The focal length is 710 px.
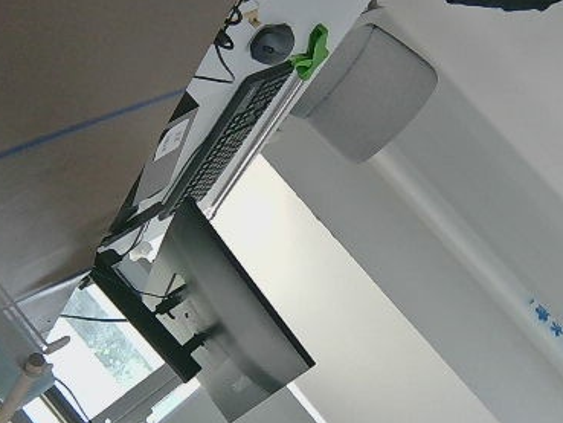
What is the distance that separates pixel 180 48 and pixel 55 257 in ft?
1.27

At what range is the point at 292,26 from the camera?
4.013 feet

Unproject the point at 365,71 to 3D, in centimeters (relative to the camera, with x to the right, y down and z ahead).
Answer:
(25.5, -42.5, 216.8)

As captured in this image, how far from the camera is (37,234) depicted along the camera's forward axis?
859mm

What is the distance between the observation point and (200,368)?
48.08 inches

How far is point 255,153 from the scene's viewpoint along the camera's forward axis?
5.523ft

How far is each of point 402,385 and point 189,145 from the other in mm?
1558

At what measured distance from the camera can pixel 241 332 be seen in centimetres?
112.4

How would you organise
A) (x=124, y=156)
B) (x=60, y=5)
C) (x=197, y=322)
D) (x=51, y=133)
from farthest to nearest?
(x=197, y=322)
(x=124, y=156)
(x=51, y=133)
(x=60, y=5)

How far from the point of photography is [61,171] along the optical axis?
770 mm

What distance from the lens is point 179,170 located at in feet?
4.60

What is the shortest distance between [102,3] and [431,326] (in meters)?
2.03

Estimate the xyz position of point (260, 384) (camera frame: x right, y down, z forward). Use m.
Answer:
(-0.036, 0.289, 1.178)

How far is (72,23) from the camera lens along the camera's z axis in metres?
0.57

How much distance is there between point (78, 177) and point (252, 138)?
31.35 inches

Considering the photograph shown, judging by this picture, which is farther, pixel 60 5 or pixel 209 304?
pixel 209 304

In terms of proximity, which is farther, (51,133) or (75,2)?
(51,133)

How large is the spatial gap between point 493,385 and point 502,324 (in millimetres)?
246

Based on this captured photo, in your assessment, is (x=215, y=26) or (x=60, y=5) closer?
(x=60, y=5)

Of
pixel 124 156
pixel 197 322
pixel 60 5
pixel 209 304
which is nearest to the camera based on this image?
pixel 60 5

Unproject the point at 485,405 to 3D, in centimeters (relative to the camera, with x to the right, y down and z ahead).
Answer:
(68.6, 65.0, 233.8)

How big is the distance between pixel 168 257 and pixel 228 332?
6.40 inches

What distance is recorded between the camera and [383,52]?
2108 mm
